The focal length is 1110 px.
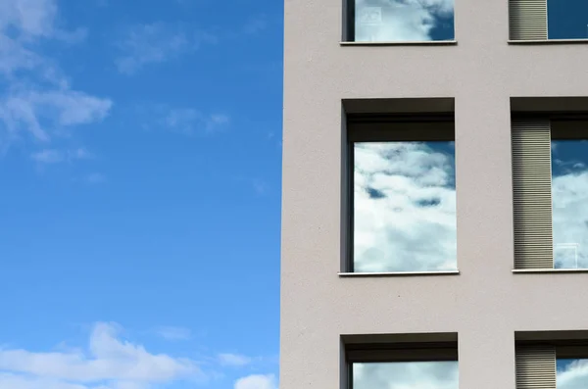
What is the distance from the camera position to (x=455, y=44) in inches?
691

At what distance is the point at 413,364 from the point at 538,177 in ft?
11.6

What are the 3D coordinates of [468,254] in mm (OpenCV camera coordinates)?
(2607, 891, 16594)

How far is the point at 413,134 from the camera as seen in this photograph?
18.0m

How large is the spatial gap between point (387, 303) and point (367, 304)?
303 millimetres

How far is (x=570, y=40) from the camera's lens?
17500 mm

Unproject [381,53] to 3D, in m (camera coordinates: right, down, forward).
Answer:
(1.38, -2.22, 17.55)

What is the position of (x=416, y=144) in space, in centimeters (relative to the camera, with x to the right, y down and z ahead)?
(196, -80, 1791)

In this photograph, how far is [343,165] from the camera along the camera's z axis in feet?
56.9

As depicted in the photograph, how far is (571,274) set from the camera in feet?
54.1

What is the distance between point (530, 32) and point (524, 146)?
188 cm

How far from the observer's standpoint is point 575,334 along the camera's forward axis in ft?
53.7

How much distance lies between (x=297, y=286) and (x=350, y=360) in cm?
144

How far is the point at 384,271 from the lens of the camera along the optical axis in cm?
1695

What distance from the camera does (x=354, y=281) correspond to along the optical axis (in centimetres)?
1653

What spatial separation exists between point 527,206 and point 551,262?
950mm

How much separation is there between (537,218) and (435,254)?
1682mm

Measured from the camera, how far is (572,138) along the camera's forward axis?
1781cm
